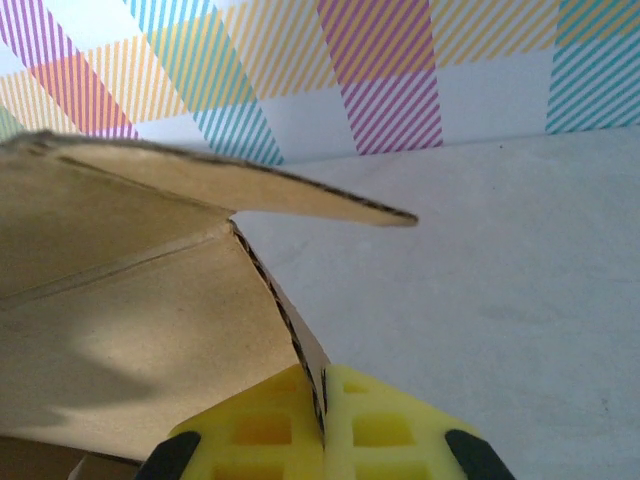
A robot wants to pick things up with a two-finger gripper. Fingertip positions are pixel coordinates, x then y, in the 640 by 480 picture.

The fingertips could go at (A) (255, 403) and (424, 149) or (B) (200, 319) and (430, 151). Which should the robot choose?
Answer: A

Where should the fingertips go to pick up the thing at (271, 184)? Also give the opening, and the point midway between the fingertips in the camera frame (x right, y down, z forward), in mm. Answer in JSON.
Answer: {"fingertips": [[300, 220], [421, 309]], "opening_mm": 36, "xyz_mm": [7, 3, 79]}

